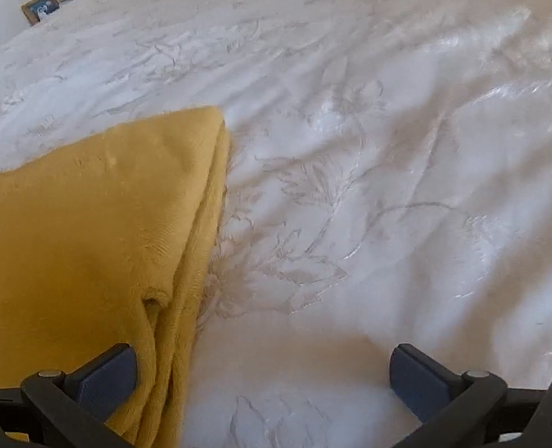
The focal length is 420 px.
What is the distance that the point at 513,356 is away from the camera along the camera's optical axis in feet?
0.40

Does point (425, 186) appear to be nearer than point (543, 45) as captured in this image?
Yes

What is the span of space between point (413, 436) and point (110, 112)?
14.17 inches

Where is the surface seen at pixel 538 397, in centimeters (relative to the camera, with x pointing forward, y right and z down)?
(7.3, 5.9, 3.7)

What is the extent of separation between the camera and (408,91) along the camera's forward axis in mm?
265

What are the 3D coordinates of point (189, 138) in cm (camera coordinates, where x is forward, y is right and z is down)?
(22.4, -4.7, -4.8)

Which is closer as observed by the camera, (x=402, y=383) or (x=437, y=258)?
(x=402, y=383)

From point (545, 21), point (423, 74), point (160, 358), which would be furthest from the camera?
point (545, 21)

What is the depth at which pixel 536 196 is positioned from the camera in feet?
0.55

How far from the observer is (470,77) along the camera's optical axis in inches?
10.35

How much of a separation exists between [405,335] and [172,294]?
8.8 centimetres

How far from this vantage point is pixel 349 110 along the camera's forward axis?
263 mm

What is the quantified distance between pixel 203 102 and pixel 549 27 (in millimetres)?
343

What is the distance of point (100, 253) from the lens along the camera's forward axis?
0.17 metres

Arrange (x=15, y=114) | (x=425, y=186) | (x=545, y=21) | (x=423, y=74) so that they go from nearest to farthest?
(x=425, y=186)
(x=423, y=74)
(x=545, y=21)
(x=15, y=114)

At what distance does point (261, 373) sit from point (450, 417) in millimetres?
88

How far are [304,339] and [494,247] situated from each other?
0.286ft

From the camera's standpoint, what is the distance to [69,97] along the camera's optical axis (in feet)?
1.38

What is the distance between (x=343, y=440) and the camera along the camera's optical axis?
0.392 feet

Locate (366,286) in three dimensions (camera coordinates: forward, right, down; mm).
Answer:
(161, 36, 24)

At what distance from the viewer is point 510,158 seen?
0.19m

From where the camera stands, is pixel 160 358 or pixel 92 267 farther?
pixel 92 267
